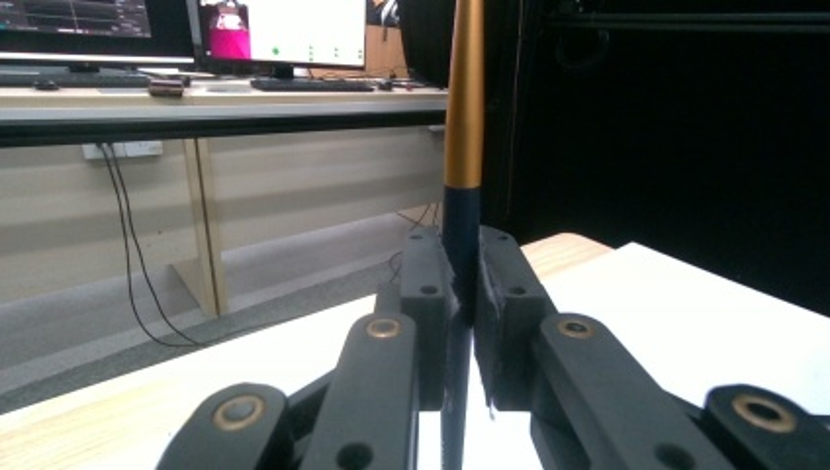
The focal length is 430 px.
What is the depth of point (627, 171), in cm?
132.1
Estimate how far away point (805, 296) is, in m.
1.004
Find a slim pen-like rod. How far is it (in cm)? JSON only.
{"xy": [464, 106], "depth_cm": 9.1}
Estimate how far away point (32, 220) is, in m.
1.023
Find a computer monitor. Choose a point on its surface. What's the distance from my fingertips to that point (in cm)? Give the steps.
Where the fingertips would meet: at (451, 262), depth ≈ 11.4 cm
Computer monitor: at (269, 36), depth ≈ 148.6 cm
Forward = object depth - fingertip depth = 148.6 - 11.4 = 137.2 cm
Right of the fingertips ≈ -52.5 cm
Down from the fingertips ≈ -70.6 cm
Straight-line distance = √(forward² + right² + down²) = √(137.2² + (-52.5)² + (-70.6)²) = 163.0 cm
